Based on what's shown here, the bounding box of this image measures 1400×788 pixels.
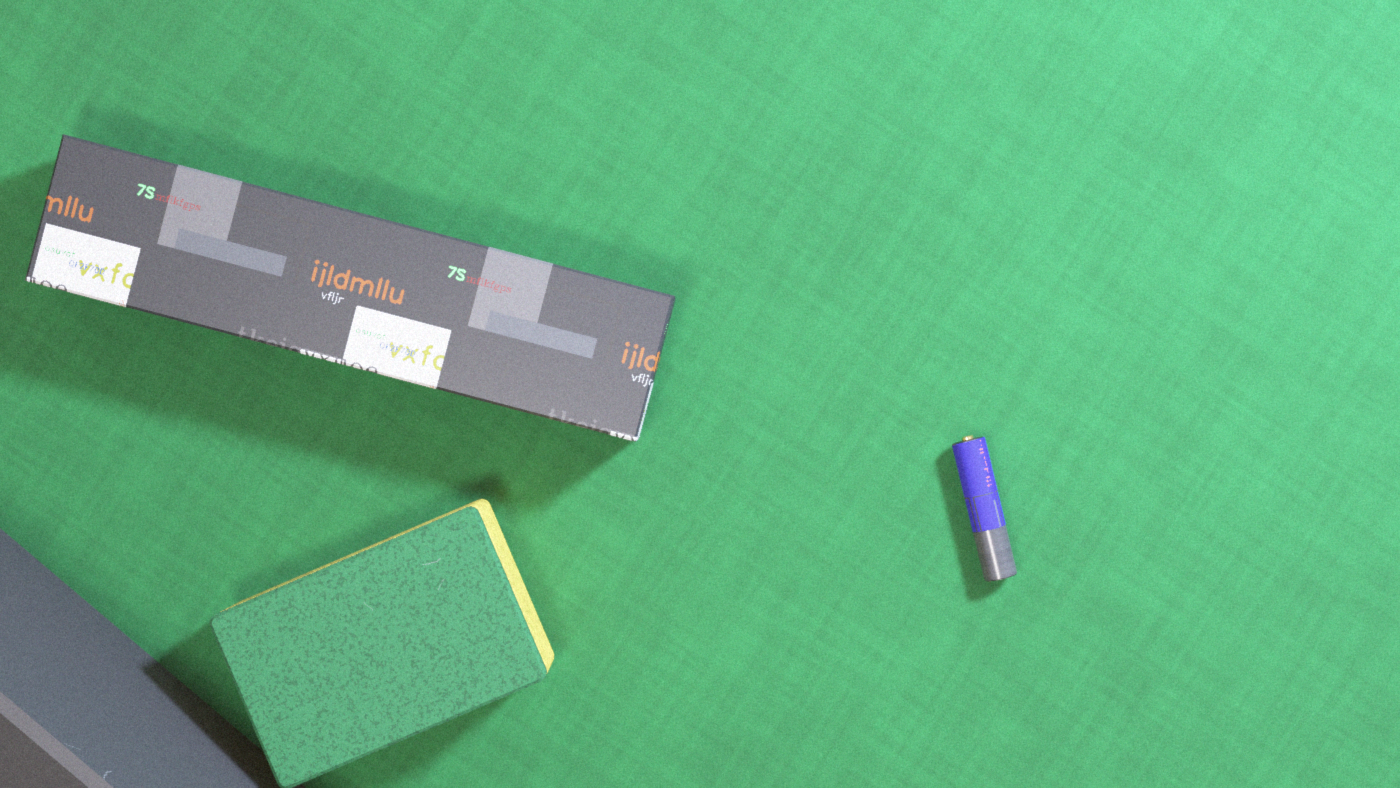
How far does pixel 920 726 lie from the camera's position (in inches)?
26.69

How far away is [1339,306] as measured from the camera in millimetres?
676

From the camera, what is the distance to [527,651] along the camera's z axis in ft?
2.09

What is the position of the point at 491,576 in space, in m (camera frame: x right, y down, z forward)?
(-0.062, 0.054, 0.638)

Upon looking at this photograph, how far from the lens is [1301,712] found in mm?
678

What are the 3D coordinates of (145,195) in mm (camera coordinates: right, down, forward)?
(-165, -59, 641)

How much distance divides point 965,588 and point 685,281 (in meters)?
0.13

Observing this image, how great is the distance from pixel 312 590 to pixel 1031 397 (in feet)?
0.75

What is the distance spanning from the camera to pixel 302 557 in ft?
2.22

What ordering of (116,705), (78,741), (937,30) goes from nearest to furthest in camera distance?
1. (78,741)
2. (116,705)
3. (937,30)

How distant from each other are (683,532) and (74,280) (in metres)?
0.20

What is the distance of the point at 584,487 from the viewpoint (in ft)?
2.22

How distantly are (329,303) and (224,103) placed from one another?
0.268 feet

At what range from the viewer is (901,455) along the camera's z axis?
0.68 m

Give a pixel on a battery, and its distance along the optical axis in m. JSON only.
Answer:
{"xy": [984, 508], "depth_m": 0.666}

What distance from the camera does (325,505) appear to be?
0.68 meters

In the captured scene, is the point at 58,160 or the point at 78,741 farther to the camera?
the point at 58,160
